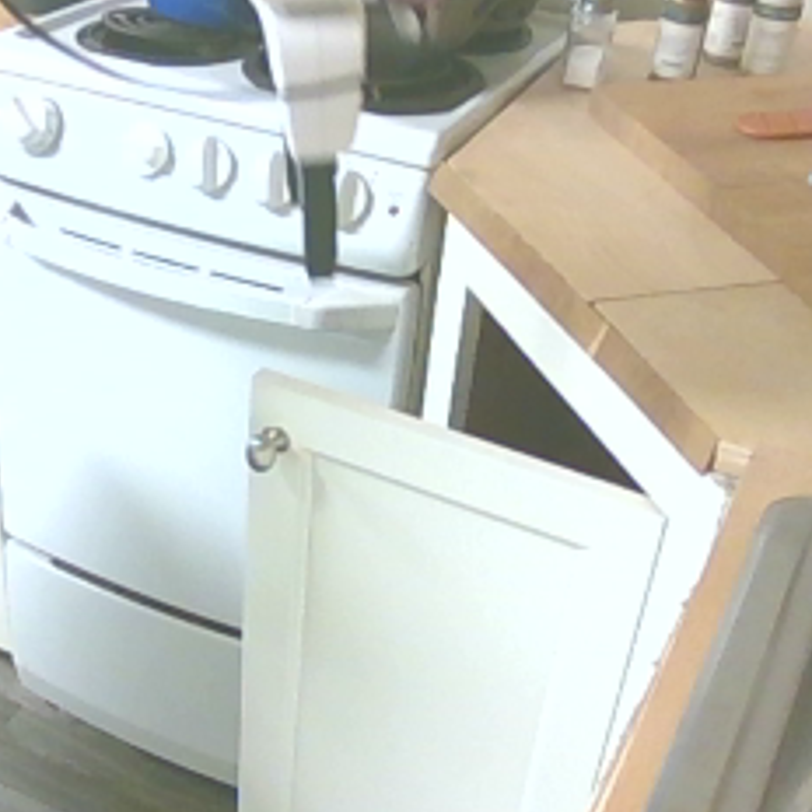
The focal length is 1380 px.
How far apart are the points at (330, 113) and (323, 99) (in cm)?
0.8
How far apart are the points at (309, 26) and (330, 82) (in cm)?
3.0
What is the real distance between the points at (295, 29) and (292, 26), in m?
0.003
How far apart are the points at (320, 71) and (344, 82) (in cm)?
1.4
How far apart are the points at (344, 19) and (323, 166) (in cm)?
9.7
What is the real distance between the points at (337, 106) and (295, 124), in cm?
2.4
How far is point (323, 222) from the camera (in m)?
0.818
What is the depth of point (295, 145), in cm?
73.8
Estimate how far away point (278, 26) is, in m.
0.706
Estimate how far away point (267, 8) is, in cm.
71.3
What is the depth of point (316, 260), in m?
0.839
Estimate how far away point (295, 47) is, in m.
0.708
